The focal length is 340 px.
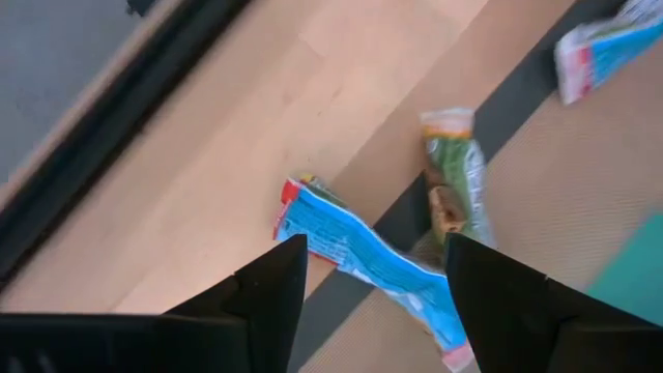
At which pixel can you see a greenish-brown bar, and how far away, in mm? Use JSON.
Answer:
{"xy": [455, 187], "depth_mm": 179}

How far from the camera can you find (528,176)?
20.4 centimetres

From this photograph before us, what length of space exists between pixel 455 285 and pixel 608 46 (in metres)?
0.177

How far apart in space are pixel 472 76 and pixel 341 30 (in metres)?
0.083

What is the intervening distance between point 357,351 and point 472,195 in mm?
116

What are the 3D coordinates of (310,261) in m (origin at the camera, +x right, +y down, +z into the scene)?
(-0.014, 0.042, 0.199)

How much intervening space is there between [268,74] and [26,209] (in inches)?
5.80

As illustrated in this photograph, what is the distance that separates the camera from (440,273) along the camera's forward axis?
171 millimetres

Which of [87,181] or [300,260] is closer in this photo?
[300,260]

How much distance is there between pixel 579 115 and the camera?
20.4 cm

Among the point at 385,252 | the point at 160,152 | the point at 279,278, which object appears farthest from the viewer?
the point at 160,152

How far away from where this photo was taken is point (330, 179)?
0.198 m

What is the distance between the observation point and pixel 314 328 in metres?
0.202

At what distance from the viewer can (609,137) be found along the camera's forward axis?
20.6 cm

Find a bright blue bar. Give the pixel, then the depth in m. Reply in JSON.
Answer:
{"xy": [357, 252], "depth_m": 0.179}

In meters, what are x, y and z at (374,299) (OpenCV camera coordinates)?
(0.024, 0.066, 0.203)

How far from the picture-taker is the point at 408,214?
0.200m

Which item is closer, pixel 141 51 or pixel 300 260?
pixel 300 260

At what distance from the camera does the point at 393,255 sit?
170mm
